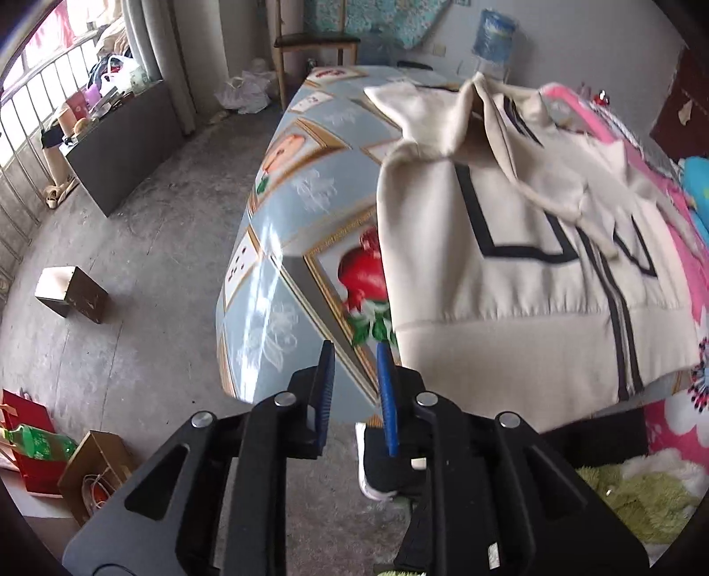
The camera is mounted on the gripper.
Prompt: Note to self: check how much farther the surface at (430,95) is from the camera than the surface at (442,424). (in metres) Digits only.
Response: 0.279

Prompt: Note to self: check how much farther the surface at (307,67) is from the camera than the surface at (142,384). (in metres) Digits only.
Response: 0.833

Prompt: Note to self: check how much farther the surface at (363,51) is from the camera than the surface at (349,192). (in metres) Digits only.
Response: 1.022

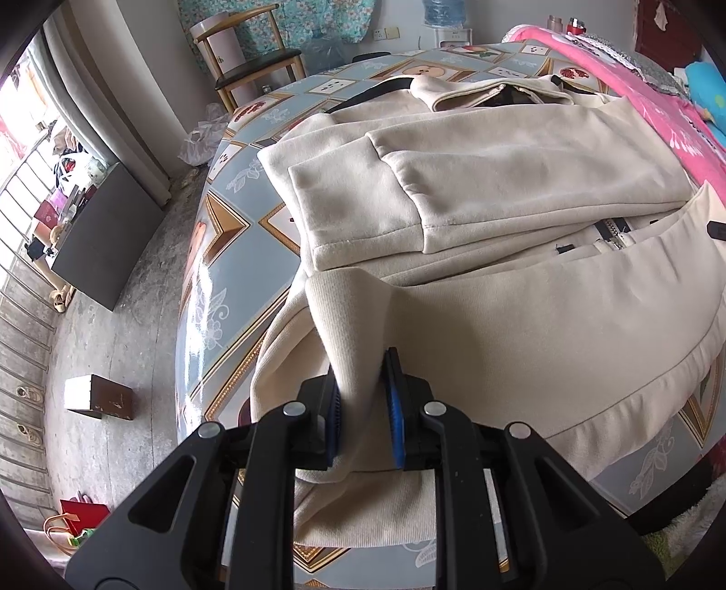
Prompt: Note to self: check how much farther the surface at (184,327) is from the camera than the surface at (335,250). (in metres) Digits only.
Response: 0.041

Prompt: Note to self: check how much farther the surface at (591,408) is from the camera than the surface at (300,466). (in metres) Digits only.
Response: 0.031

